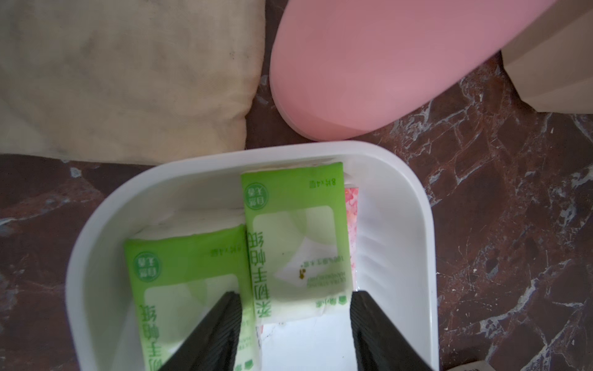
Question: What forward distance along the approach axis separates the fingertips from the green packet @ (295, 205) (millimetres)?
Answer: 23 millimetres

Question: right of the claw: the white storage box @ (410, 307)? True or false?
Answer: true

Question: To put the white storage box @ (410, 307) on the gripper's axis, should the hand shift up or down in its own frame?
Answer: down

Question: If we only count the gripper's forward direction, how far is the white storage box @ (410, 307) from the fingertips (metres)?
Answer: 0.017 metres

